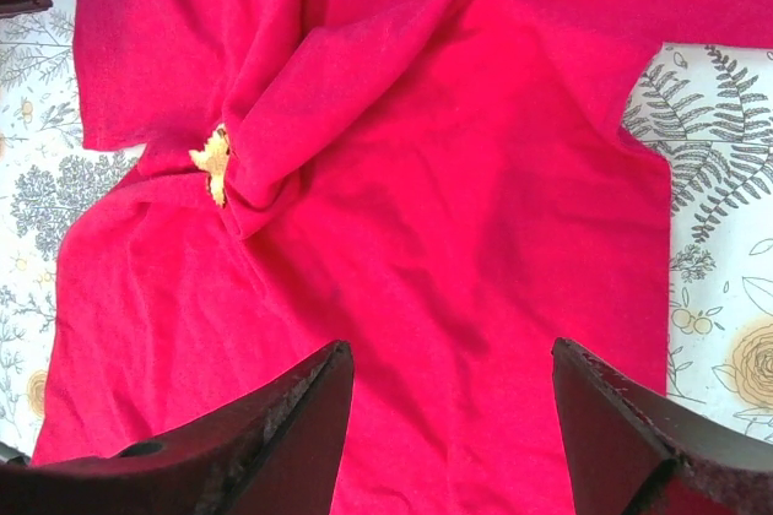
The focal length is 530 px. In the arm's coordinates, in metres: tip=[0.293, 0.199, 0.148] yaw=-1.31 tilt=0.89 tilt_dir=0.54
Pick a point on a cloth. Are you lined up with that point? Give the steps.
Cloth: pixel (439, 229)
Where the gripper would land, going straight down: (540, 311)
Offset right in the picture ≈ -0.056 m
Offset up in the picture ≈ 0.045 m
Picture right, in the arm's axes = (cos(yaw), sin(yaw)) = (cos(-1.31), sin(-1.31)) = (0.258, -0.966)
Picture up, in the arm's axes = (-sin(yaw), cos(yaw)) = (0.966, 0.258)
Move = offset right × picture right + offset up × picture up = -0.056 × (0.258, -0.966) + 0.045 × (0.966, 0.258) = (0.029, 0.066) m
Goal = tip + move = (0.293, 0.199) + (0.029, 0.066) = (0.322, 0.265) m
Distance to move = √(0.029² + 0.066²) = 0.072 m
Lined up (within 0.02 m)? 0.072 ≥ 0.02, so no
